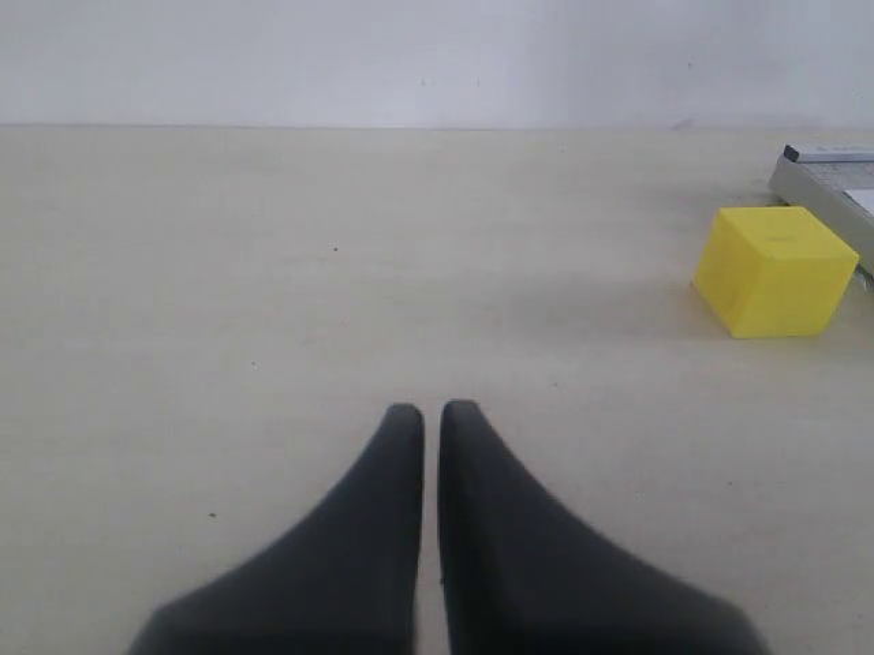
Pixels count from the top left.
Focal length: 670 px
quick check: the cube left or right of the tool tip right
Tell me the along-axis distance from the gripper's tips to the cube. (in m) Digits only. 0.273
